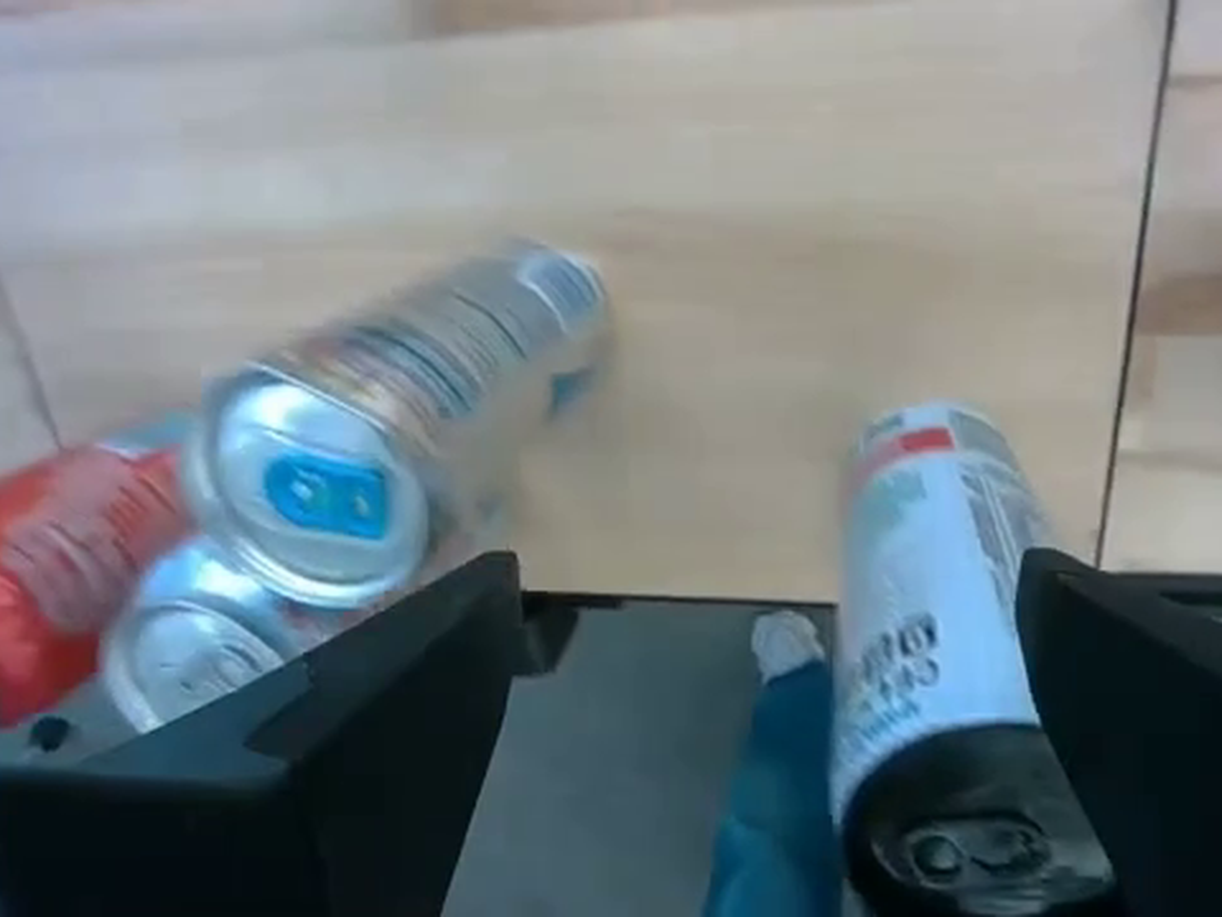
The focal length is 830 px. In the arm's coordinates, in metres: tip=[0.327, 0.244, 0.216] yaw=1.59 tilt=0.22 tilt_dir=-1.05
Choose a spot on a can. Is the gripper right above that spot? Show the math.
Can: pixel (24, 559)
Going straight down, the gripper lands at: (837, 276)
Offset right in the picture ≈ -0.215 m
Offset up in the picture ≈ -0.062 m
Picture right, in the arm's axes = (cos(yaw), sin(yaw)) = (cos(1.59), sin(1.59)) = (-0.019, 1.000)
Picture up, in the arm's axes = (-sin(yaw), cos(yaw)) = (-1.000, -0.019)
Move = offset right × picture right + offset up × picture up = -0.215 × (-0.019, 1.000) + (-0.062) × (-1.000, -0.019) = (0.066, -0.214) m
New position = tip + move = (0.327, 0.244) + (0.066, -0.214) = (0.393, 0.030) m
Distance to move = √(0.066² + (-0.214)²) = 0.224 m
Lined up (within 0.02 m)? 0.224 ≥ 0.02, so no
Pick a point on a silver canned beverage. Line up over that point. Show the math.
Silver canned beverage: pixel (357, 441)
Going straight down, the gripper lands at: (837, 276)
Offset right in the picture ≈ -0.087 m
Offset up in the picture ≈ -0.004 m
Picture right, in the arm's axes = (cos(yaw), sin(yaw)) = (cos(1.59), sin(1.59)) = (-0.019, 1.000)
Picture up, in the arm's axes = (-sin(yaw), cos(yaw)) = (-1.000, -0.019)
Move = offset right × picture right + offset up × picture up = -0.087 × (-0.019, 1.000) + (-0.004) × (-1.000, -0.019) = (0.006, -0.087) m
New position = tip + move = (0.327, 0.244) + (0.006, -0.087) = (0.333, 0.157) m
Distance to move = √(0.006² + (-0.087)²) = 0.087 m
Lined up before the move (within 0.02 m)? 0.087 ≥ 0.02, so no
